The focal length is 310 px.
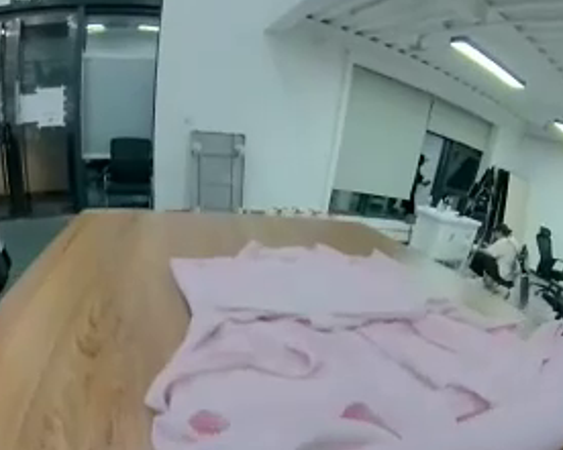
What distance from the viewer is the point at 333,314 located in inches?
16.52

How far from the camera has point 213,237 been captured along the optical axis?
2.492ft

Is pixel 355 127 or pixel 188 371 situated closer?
pixel 188 371

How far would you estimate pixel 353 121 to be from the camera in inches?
177.30

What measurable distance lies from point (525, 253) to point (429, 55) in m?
2.959

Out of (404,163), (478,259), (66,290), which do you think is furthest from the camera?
(404,163)

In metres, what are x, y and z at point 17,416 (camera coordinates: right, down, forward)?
(-0.240, 0.159, 0.183)

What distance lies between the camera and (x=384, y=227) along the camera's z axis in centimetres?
505.0

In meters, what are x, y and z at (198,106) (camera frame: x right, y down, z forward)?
(-0.934, -1.409, 3.569)

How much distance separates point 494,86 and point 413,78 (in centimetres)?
129.6

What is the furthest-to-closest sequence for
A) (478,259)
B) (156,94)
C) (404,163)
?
1. (404,163)
2. (478,259)
3. (156,94)

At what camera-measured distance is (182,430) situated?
0.210 meters

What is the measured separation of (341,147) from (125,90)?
9.665 feet

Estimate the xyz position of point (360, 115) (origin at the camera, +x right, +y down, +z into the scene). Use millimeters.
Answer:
(1129, -1620, 4513)

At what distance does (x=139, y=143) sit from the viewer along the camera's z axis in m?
3.567

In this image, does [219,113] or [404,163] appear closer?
[219,113]

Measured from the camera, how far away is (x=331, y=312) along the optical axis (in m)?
0.427

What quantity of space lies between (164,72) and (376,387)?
3.869 m

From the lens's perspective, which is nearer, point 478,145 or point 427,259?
point 427,259

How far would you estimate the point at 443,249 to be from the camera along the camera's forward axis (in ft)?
14.232

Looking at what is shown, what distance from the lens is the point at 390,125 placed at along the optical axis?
4.753 metres

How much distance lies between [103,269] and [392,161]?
5037 mm

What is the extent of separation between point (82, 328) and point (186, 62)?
3.752 m
